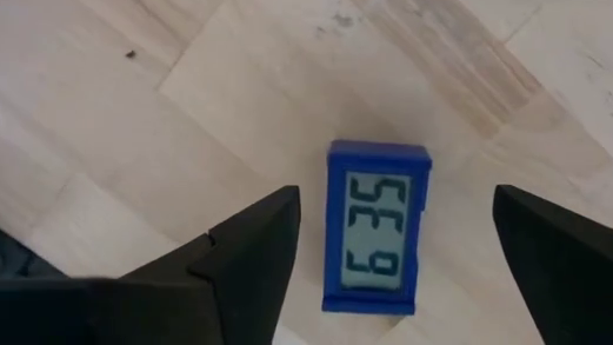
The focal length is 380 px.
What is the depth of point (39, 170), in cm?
14.6
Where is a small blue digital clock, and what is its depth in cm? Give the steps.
Pixel: (377, 229)
Opposite edges: (371, 314), (380, 143)
Size in pixels = sqrt((380 - 371)^2 + (314 - 143)^2) = 171 px
Physical size: about 6.4 cm
Depth = focal length * physical size / size in pixels = 380 * 6.4 / 171 = 14.2 cm
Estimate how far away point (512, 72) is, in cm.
13.4
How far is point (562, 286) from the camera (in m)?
0.075
